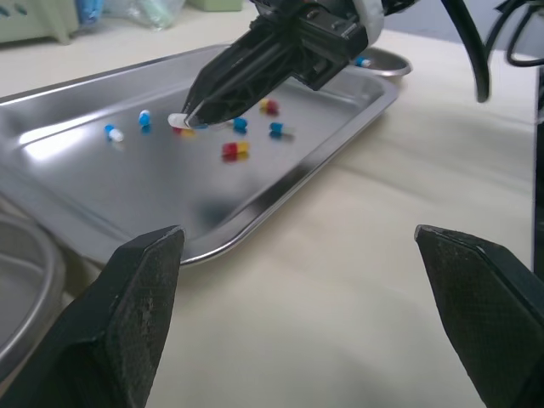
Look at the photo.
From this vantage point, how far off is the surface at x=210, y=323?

131mm

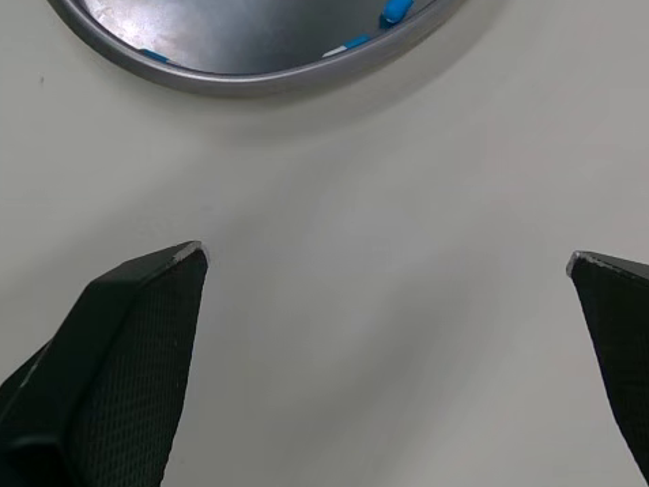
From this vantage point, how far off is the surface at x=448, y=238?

174mm

